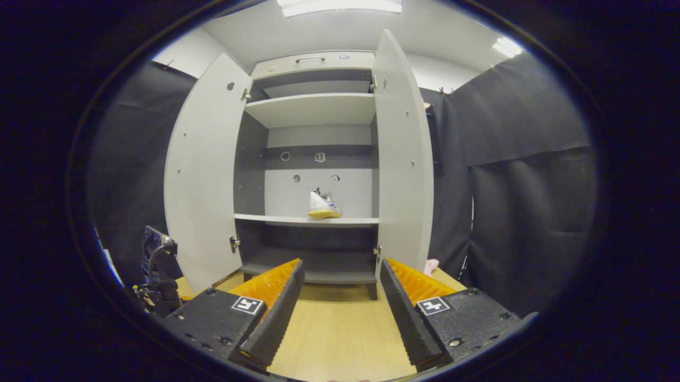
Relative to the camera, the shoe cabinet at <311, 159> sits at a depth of 0.740 m.
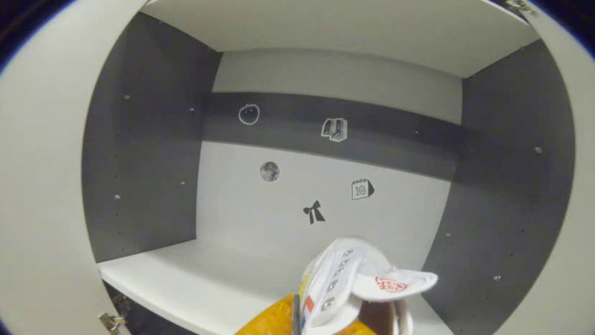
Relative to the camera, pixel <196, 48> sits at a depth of 0.353 m.
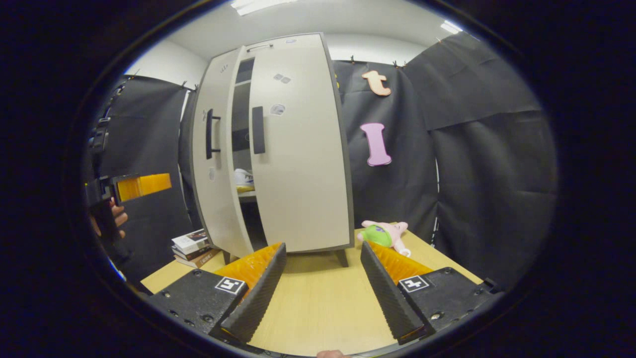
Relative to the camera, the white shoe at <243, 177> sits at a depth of 0.443 m.
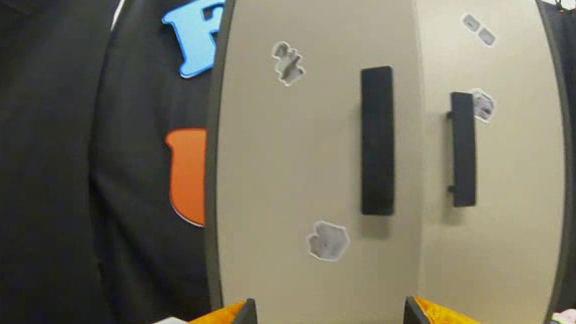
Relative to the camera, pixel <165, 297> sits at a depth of 0.883 m.
